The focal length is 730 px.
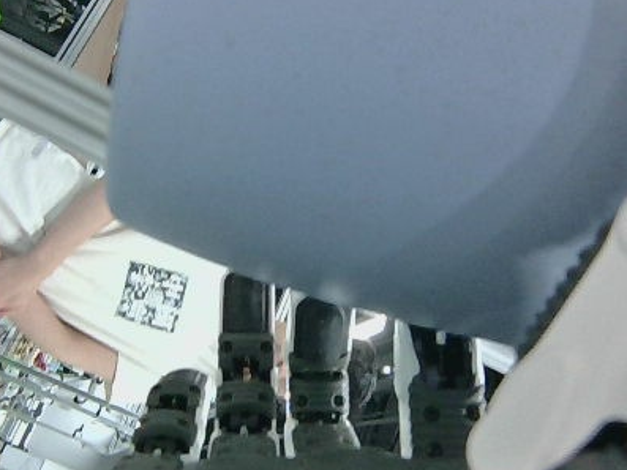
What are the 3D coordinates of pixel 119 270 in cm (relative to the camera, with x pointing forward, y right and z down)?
(140.1, -37.7, 6.9)

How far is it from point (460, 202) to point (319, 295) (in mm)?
45

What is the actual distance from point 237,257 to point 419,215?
0.146 feet

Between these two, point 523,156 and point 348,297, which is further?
point 348,297

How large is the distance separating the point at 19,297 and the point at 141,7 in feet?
4.158

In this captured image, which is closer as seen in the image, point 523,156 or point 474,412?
point 523,156

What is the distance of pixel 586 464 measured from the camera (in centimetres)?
7.8

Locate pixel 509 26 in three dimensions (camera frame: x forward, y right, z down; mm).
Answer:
(119, 31, -33)

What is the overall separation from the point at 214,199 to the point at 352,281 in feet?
0.104

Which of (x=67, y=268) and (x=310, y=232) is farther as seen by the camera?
(x=67, y=268)

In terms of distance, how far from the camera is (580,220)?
0.402ft

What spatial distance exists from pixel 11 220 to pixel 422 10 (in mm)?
1317

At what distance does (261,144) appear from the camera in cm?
12.8

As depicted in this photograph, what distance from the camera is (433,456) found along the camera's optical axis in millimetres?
170

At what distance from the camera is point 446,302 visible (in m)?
0.140

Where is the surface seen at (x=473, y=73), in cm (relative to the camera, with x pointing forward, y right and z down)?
(11.8, 2.5, -2.5)

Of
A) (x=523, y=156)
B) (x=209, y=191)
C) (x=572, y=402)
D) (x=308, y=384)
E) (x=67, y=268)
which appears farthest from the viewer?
(x=67, y=268)

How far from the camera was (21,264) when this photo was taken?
50.45 inches

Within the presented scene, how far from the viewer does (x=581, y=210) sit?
122mm

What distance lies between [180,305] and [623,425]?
4.600 ft

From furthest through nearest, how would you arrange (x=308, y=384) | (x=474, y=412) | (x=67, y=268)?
(x=67, y=268)
(x=308, y=384)
(x=474, y=412)

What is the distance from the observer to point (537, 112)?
0.381ft

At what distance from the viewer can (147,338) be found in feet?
4.673
